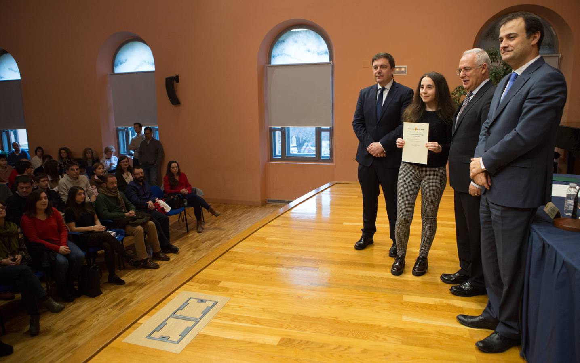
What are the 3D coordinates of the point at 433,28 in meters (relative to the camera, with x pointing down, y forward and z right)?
(-2.24, 5.92, 2.09)

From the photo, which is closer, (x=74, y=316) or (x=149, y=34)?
(x=74, y=316)

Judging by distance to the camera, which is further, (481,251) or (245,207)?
(245,207)

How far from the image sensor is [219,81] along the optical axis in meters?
7.05

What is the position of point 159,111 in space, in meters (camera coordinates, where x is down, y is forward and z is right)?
(-1.30, 7.50, -2.42)

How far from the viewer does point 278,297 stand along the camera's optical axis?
7.76 ft

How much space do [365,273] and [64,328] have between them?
2.40 m

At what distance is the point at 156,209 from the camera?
16.6 ft

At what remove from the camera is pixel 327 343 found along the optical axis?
1.89 meters

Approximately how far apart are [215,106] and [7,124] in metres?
5.03

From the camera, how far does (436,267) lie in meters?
2.69

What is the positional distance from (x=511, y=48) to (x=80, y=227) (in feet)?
12.8

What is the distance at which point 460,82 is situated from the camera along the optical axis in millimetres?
5949

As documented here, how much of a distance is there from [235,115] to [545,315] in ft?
20.1

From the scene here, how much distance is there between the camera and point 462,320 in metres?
2.00

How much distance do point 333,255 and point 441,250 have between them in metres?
0.81

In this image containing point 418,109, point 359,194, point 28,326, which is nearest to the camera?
point 418,109

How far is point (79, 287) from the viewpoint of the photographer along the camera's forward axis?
3.74m

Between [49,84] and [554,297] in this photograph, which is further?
[49,84]

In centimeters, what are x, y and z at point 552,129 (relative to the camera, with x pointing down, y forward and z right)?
(-20, 158, 102)

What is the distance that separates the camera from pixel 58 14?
770cm

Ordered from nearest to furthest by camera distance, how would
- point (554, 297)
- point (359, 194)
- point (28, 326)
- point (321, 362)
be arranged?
point (554, 297), point (321, 362), point (28, 326), point (359, 194)

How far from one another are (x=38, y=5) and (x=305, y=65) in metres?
5.36
